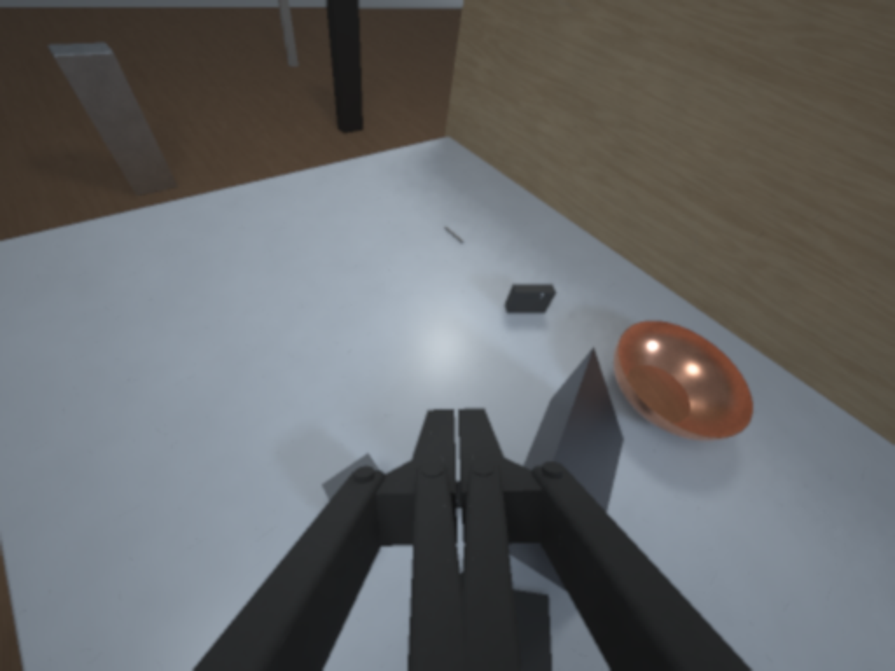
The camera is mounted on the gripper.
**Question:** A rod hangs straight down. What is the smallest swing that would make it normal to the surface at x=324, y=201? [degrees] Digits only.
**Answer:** 0

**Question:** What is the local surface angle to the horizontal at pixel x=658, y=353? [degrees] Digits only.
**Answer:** 39

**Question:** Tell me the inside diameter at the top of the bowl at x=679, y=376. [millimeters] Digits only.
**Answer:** 140

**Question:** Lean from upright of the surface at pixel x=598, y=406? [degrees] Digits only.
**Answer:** 40

